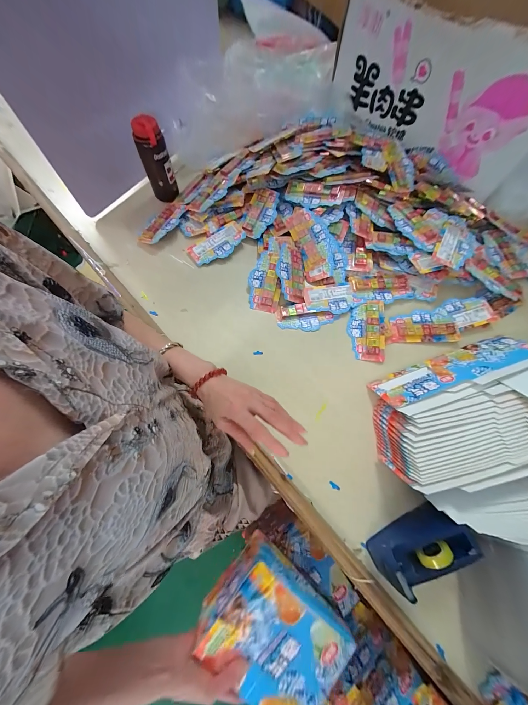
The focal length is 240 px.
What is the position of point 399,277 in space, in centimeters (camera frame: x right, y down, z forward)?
(32.5, -18.0, 57.2)

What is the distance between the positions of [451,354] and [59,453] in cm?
64.5

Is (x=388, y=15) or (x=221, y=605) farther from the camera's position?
(x=388, y=15)

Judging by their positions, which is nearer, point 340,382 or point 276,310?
point 340,382

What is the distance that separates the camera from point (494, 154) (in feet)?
1.792

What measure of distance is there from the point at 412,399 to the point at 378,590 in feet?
0.989

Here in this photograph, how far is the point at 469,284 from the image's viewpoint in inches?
22.06

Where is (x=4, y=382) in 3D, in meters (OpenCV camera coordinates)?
(-0.150, 0.017, 0.137)

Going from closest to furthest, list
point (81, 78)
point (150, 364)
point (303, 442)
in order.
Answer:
point (150, 364)
point (303, 442)
point (81, 78)

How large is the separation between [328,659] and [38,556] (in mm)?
473

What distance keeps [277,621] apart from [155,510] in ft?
1.077

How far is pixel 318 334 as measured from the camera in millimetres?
534

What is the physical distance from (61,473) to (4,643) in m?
0.076

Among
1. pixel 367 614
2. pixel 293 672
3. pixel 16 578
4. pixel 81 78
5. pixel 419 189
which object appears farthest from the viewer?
pixel 419 189

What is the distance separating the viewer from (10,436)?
13.3cm

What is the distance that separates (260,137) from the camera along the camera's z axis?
0.723 metres

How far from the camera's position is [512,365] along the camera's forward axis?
0.442m

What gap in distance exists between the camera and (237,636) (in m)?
0.358

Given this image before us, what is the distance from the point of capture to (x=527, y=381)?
1.383 ft

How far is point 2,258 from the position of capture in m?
0.205

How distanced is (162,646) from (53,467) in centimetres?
41.3

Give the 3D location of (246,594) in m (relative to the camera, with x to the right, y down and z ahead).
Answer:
(-0.027, 0.371, 0.365)

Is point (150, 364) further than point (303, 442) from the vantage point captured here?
No
